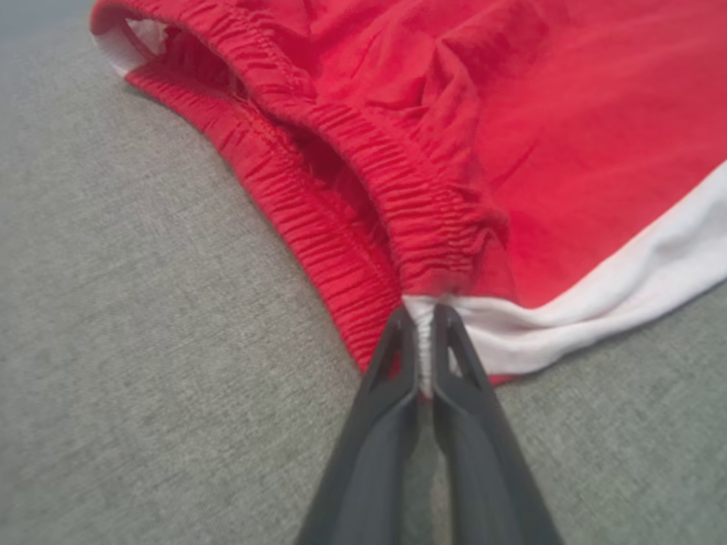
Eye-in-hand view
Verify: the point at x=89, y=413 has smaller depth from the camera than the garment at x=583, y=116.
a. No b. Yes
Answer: b.
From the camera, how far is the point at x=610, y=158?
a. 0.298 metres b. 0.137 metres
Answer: b.
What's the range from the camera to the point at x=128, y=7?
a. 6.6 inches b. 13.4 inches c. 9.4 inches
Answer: a.
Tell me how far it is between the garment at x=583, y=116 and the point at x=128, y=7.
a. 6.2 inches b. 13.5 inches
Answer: a.
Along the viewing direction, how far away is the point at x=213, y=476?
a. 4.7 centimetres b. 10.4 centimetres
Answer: b.
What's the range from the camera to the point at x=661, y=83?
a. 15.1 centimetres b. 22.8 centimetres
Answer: a.
